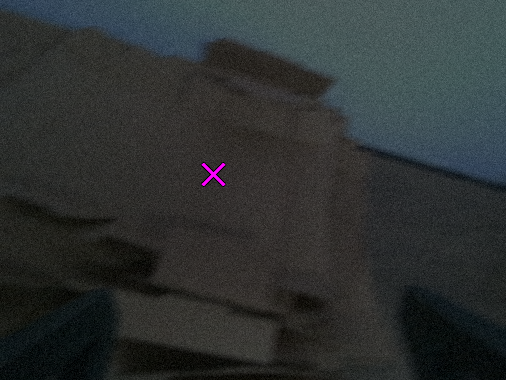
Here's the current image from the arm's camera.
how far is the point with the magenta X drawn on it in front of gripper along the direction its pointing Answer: That'd be 23.0 cm.
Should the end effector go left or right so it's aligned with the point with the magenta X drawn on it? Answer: Left, no doubt.
